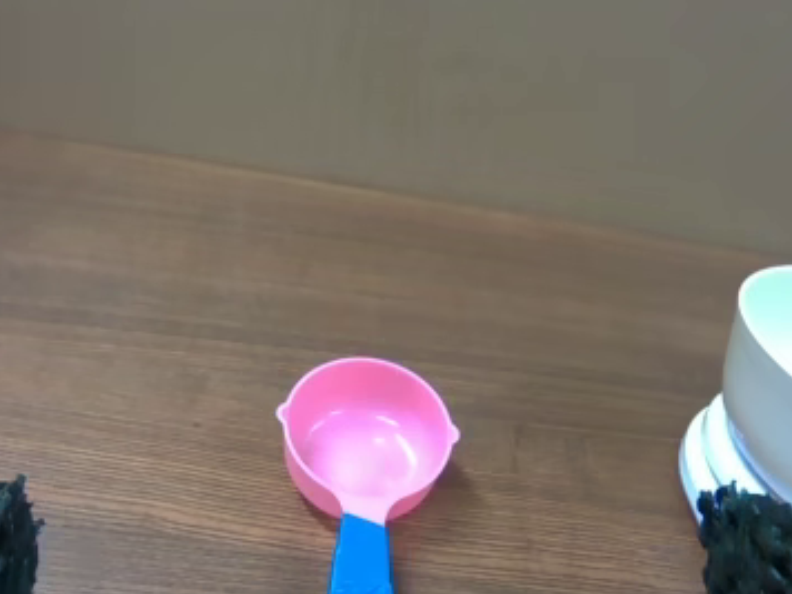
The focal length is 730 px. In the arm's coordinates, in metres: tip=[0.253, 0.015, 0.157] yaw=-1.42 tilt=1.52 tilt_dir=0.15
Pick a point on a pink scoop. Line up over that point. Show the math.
Pink scoop: pixel (372, 434)
Where the gripper would land: below the image
Gap right in the image ~ 0.018 m
Gap up in the image ~ 0.196 m
Image right, in the arm's axes = (cos(yaw), sin(yaw)) = (cos(-1.42), sin(-1.42)) = (0.150, -0.989)
Image up, in the arm's axes = (-sin(yaw), cos(yaw)) = (0.989, 0.150)
Move = gap right * image right + gap up * image up = 0.018 * (0.150, -0.989) + 0.196 * (0.989, 0.150) = (0.197, 0.012) m
Goal = tip + move = (0.253, 0.015) + (0.197, 0.012) = (0.450, 0.027) m
Length of the move = sqrt(0.197**2 + 0.012**2) = 0.197 m
Lined up before the move (within 0.02 m)? 0.197 >= 0.02, so no
